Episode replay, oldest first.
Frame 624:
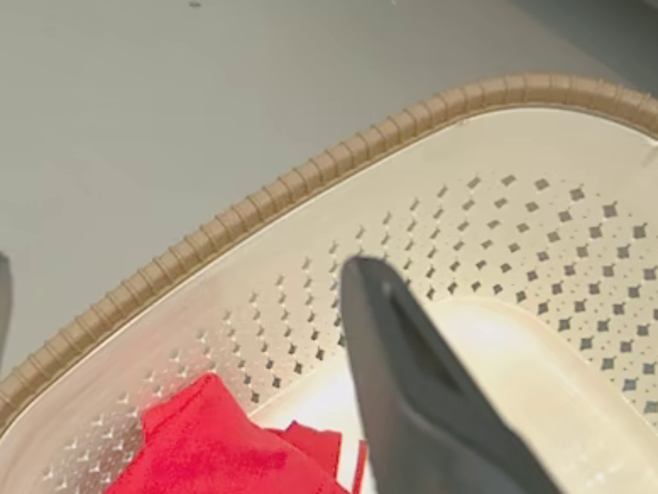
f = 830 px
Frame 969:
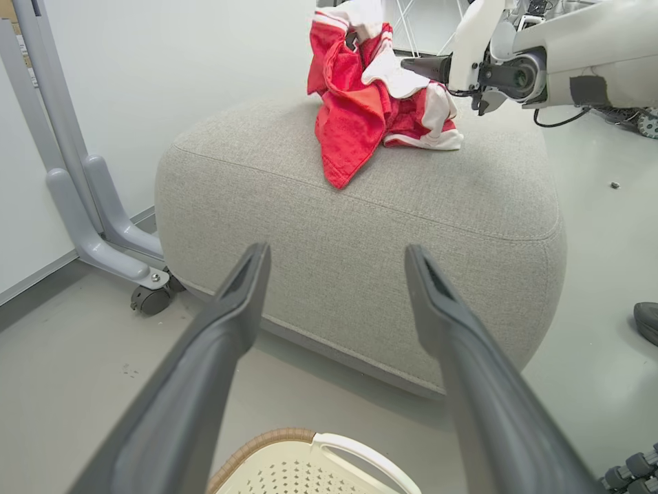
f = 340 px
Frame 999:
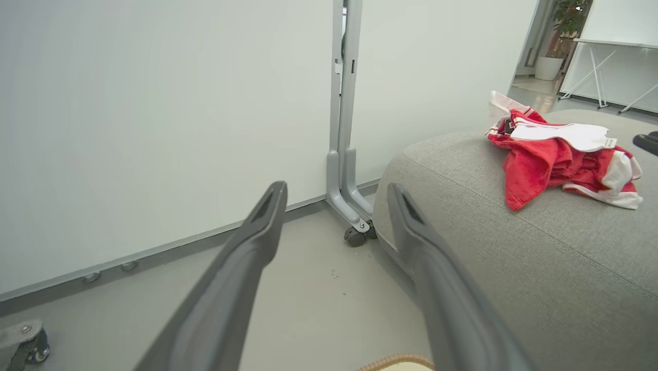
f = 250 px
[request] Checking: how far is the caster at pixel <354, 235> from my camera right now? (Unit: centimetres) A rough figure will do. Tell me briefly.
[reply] Depth: 78 centimetres.
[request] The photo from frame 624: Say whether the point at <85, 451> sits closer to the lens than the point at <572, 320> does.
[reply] Yep.
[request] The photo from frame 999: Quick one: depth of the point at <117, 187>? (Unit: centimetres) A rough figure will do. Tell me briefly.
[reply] Depth: 55 centimetres.
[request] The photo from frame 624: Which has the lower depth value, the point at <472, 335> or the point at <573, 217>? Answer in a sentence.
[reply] The point at <573, 217> is nearer the lens.
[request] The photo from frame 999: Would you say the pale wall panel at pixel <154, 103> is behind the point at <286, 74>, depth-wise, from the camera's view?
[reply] Nope.
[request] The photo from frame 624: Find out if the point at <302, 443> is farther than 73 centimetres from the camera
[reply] Nope.
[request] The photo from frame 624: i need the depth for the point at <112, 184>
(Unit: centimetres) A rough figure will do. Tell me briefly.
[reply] Depth: 50 centimetres.
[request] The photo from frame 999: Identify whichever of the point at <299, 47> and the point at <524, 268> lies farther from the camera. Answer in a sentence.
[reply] That would be the point at <299, 47>.
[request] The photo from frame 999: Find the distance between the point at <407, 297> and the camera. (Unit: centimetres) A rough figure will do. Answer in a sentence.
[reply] It's about 66 centimetres away.
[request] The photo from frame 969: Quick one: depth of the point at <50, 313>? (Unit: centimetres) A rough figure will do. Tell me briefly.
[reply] About 63 centimetres.
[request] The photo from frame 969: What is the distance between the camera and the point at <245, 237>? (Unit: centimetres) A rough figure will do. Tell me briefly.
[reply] 45 centimetres from the camera.
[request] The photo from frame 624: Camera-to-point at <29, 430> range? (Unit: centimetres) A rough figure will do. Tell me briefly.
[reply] Close to 28 centimetres.
